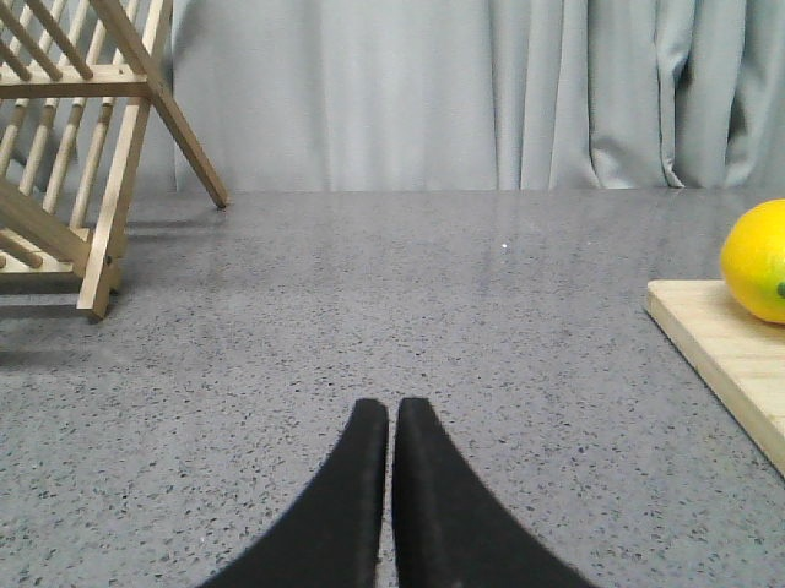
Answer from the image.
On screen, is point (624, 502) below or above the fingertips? below
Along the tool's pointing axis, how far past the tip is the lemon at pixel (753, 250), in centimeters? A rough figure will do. 19 centimeters
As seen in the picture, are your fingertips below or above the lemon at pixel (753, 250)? below
